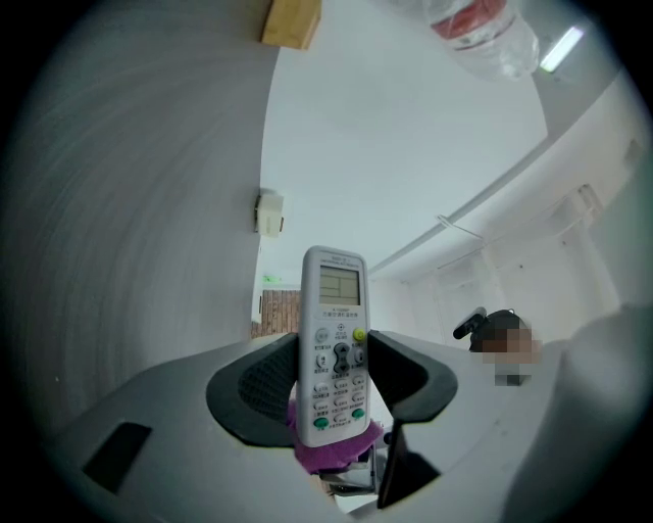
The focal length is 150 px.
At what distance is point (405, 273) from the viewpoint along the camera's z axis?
6.837ft

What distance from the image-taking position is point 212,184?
204mm

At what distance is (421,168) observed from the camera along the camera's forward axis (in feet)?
2.12

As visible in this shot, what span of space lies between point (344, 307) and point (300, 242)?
1178mm

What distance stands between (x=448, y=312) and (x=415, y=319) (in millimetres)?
608

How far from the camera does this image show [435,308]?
205.4 cm

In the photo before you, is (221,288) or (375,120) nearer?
(221,288)

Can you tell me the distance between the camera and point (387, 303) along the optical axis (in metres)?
2.28

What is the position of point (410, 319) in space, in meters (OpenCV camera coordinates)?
(1.417, 1.021, 2.380)

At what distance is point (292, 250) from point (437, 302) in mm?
2237

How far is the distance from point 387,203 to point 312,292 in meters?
0.96

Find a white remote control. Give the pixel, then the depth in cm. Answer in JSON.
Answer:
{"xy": [333, 337], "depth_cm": 8.4}

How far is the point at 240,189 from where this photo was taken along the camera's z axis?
0.38 meters

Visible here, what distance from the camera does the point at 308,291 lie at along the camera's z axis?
3.55 inches

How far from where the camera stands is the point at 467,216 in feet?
3.12

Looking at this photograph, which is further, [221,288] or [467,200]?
[467,200]

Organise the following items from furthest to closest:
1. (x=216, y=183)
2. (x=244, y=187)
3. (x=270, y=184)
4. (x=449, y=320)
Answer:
(x=449, y=320), (x=270, y=184), (x=244, y=187), (x=216, y=183)

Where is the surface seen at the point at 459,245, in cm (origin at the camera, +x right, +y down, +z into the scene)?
(145.9, -16.1, 140.8)
